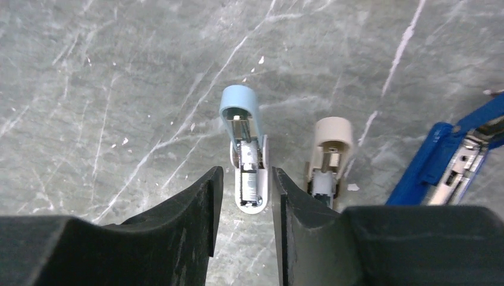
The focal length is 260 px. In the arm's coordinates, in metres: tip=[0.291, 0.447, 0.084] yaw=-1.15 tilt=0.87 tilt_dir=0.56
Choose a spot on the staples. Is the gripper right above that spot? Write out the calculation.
Staples: pixel (251, 186)
Where the gripper would land: (261, 165)
Offset right in the picture ≈ -0.009 m
Offset up in the picture ≈ -0.017 m
Picture right, in the arm's axes = (cos(yaw), sin(yaw)) = (cos(-1.15), sin(-1.15)) = (0.408, -0.913)
Picture up, in the arm's axes = (-sin(yaw), cos(yaw)) = (0.913, 0.408)
Move = offset right · picture right + offset up · picture up = -0.009 · (0.408, -0.913) + (-0.017) · (0.913, 0.408) = (-0.019, 0.001) m
Goal = tip + move = (0.291, 0.447) + (-0.019, 0.001) = (0.272, 0.448) m
Distance to move = √((-0.019)² + 0.001²) = 0.019 m
Lined up (within 0.02 m)? 0.019 < 0.02, so yes
